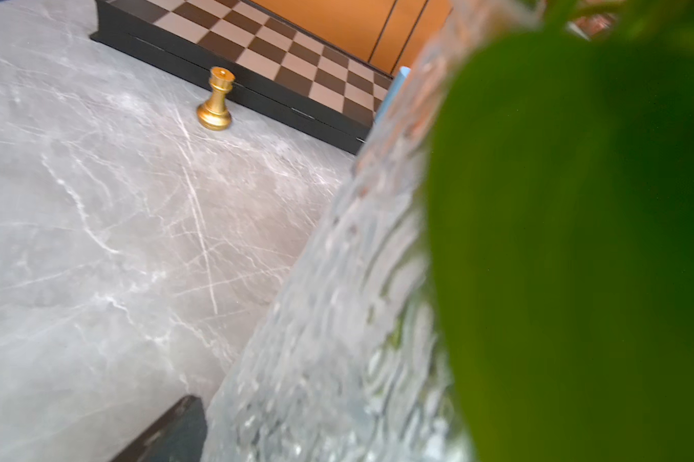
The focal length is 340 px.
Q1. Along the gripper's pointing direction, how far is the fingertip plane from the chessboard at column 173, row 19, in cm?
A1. 29.8

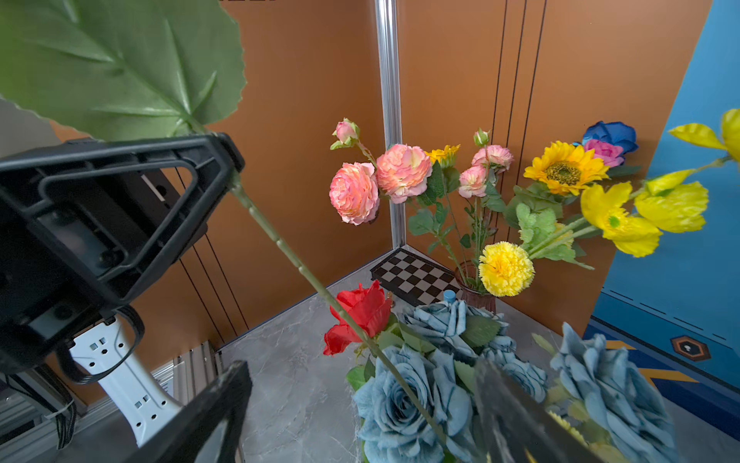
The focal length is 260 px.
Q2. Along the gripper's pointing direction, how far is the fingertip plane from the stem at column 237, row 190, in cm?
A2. 4.5

